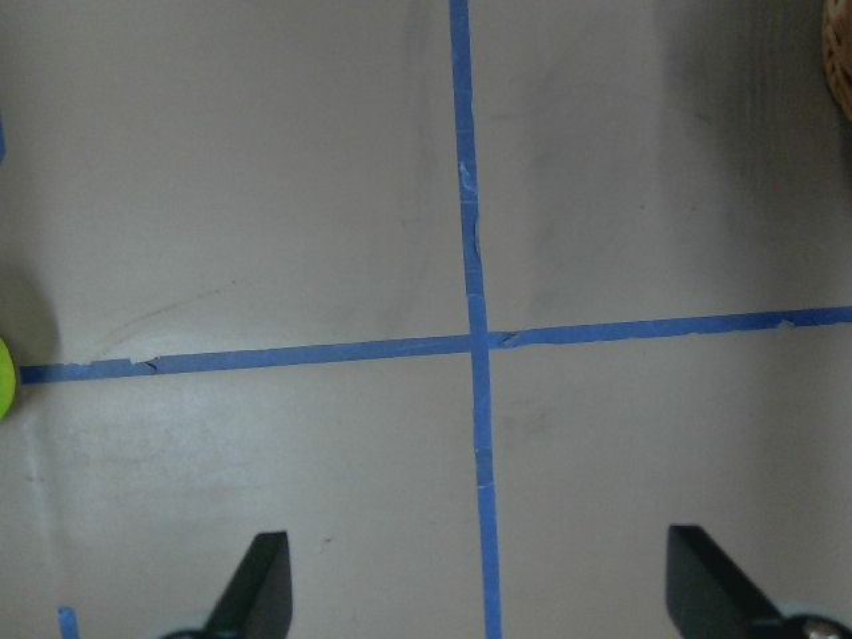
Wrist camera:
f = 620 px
1. to reach the basket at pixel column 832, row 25 do the jaws go right? Reply YES or NO.
YES
2. How far in the gripper's pointing direction does the basket lie beyond the fingertips? [m] Use a full sentence.
The approach-axis offset between the TCP and the basket is 0.179 meters.
